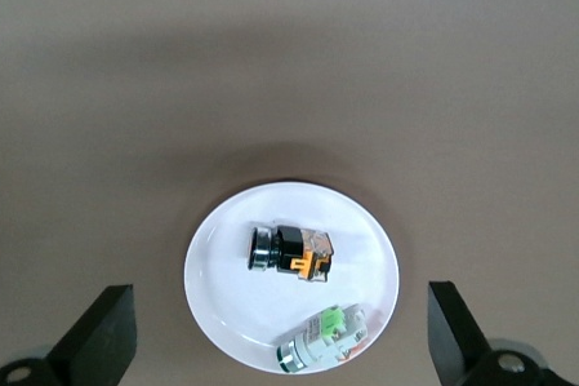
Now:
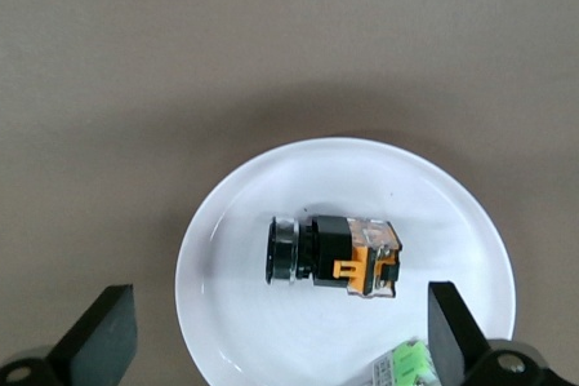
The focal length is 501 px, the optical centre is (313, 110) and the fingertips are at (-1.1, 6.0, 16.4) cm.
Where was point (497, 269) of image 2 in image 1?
[389, 266]
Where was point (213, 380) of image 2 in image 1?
[205, 328]
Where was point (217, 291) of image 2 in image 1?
[211, 271]
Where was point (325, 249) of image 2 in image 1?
[287, 251]
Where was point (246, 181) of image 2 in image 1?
[237, 202]
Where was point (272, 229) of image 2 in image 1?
[254, 235]
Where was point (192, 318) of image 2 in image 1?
[194, 288]
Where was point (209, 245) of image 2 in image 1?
[208, 241]
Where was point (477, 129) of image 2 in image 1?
[387, 181]
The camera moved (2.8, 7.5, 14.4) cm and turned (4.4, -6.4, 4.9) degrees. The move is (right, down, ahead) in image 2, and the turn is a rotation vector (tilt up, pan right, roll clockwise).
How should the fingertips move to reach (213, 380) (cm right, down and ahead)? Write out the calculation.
Match in image 1: (205, 328)
Lens distortion: small
Corrected for the turn = (205, 328) rotated by (-4.4, 6.4, -4.9) degrees = (280, 378)
Parallax in x = 280 - 213 = 67 px
Pixels from centre = 280 - 313 = -33 px
Depth = (focal length * move right - pixels from centre * move ahead) / parallax = (501 * 2.8 - (-33) * 14.4) / 67 = (1402.8 - (-475.2)) / 67 = 1878 / 67 = 28.0 cm
Right of the camera: about -5.7 cm
Down from the camera: about 15.2 cm
From the fingertips = (right, down, depth) - fingertips = (-5.7, 15.2, 28.0) - (-1.1, 6.0, 16.4) = (-4.6, 9.2, 11.6) cm
Between the fingers? no
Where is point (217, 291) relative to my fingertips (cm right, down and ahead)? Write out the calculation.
Match in image 1: (211, 271)
Lens distortion: small
Corrected for the turn = (211, 271) rotated by (-4.4, 6.4, -4.9) degrees = (282, 318)
Parallax in x = 282 - 217 = 65 px
Pixels from centre = 282 - 313 = -31 px
Depth = (focal length * move right - pixels from centre * move ahead) / parallax = (501 * 2.8 - (-31) * 14.4) / 65 = (1402.8 - (-446.4)) / 65 = 1849.2 / 65 = 28.4 cm
Right of the camera = (x - centre x) * depth / focal length = (217 - 313) * 28.4 / 501 = -5.4 cm
Down from the camera = (y - centre y) * depth / focal length = (291 - 110) * 28.4 / 501 = 10.3 cm
From the fingertips = (right, down, depth) - fingertips = (-5.4, 10.3, 28.4) - (-1.1, 6.0, 16.4) = (-4.3, 4.3, 12.0) cm
Between the fingers? no
